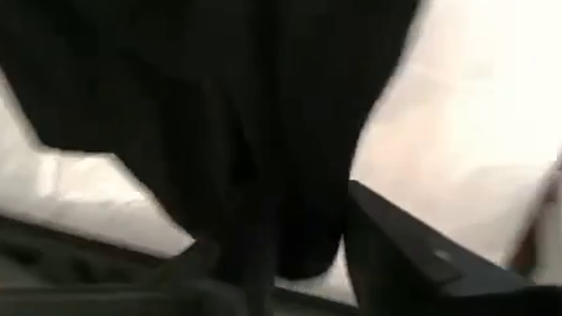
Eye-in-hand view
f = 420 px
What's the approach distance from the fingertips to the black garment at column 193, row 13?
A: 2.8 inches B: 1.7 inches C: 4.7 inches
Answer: A
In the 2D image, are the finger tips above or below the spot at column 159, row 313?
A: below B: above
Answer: B
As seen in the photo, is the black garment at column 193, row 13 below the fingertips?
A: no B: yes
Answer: A
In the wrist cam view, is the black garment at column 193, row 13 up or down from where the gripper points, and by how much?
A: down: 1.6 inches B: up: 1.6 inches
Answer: B
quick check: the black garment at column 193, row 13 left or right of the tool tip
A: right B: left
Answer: B
